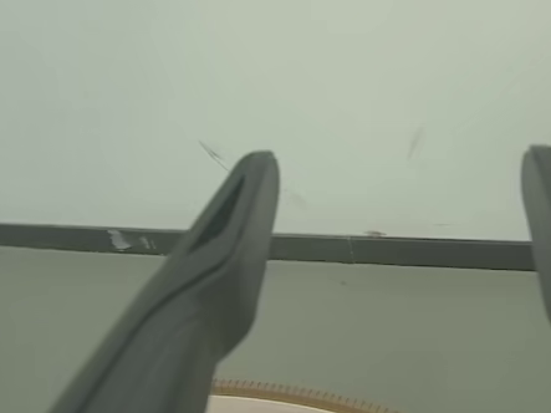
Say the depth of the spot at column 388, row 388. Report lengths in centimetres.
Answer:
Approximately 65.5cm.
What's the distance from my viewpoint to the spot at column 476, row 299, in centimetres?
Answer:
Maybe 71.5cm.
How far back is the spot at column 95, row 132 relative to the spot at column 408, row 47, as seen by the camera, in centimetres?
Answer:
22.9cm, approximately.
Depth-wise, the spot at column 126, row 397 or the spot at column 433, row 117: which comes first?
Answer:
That's the spot at column 126, row 397.
